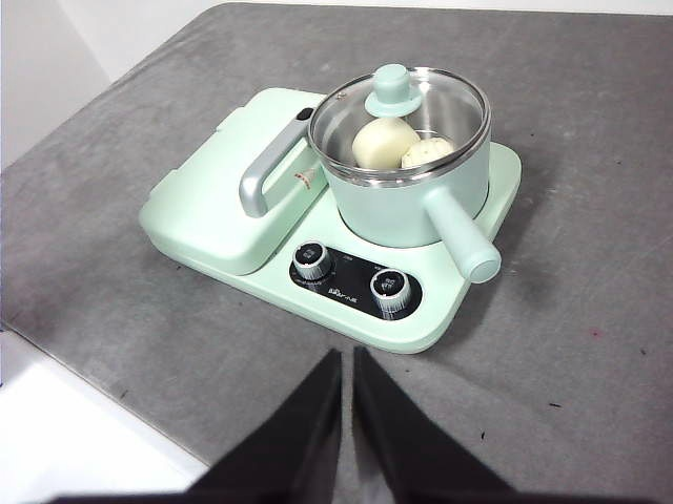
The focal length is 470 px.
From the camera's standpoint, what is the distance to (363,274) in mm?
432

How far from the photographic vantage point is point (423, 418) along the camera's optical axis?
0.277 ft

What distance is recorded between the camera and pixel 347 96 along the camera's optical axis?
0.45 m

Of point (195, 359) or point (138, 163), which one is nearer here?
point (195, 359)

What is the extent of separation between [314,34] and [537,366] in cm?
71.5

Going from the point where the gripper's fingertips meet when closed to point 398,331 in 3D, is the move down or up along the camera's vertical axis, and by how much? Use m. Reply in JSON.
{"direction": "down", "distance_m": 0.037}

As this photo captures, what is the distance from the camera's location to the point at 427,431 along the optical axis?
0.08 m

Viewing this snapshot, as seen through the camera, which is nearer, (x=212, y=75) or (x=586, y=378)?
(x=586, y=378)

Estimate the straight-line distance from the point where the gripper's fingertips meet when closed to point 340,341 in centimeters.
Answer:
34.1

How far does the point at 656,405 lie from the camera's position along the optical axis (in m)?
0.36

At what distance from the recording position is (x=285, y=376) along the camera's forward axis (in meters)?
0.45

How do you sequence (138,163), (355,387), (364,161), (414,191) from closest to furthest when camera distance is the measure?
(355,387) < (414,191) < (364,161) < (138,163)

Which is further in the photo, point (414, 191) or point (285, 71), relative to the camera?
point (285, 71)

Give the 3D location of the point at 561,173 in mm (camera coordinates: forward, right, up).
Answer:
(526, 239, 85)

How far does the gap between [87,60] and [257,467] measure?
5.464 ft

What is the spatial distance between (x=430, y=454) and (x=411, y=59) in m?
0.75

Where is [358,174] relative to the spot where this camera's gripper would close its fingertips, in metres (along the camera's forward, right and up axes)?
(0.263, 0.010, 0.092)

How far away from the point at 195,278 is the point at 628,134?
523mm

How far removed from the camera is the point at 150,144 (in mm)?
760

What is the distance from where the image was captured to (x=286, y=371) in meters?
0.45

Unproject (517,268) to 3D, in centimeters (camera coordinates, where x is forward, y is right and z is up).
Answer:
(46.5, 16.9, -1.7)

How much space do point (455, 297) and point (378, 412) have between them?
1.061 feet

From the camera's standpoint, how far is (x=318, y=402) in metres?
0.09

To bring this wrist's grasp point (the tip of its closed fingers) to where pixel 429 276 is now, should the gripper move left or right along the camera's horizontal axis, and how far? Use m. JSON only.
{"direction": "right", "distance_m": 0.073}

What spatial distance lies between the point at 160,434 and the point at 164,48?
0.82 metres

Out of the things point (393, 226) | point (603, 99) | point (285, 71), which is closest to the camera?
point (393, 226)

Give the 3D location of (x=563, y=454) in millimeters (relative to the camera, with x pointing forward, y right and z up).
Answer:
(356, 163, -152)
